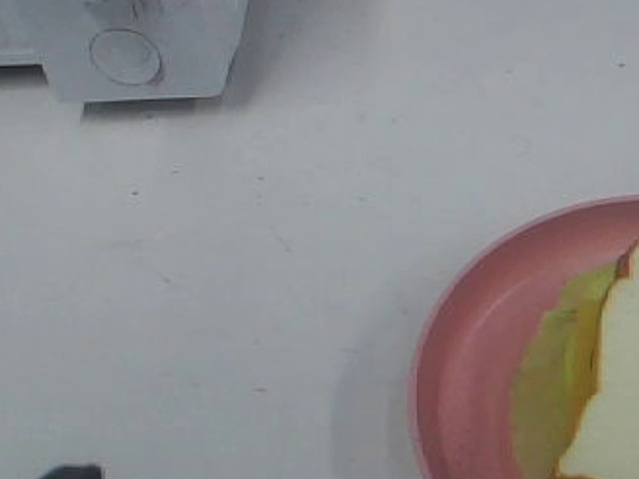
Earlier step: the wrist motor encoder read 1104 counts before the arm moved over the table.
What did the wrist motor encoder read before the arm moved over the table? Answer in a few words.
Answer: 1104 counts
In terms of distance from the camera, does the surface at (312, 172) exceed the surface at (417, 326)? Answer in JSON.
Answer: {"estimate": true}
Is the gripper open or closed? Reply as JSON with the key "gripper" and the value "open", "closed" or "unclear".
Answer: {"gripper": "unclear"}
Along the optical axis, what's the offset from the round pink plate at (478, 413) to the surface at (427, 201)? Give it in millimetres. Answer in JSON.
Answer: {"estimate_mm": 91}
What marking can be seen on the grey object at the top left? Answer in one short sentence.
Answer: It has the outline of a circle on it.
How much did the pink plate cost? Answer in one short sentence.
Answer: I can't tell the plate's price from the photo.
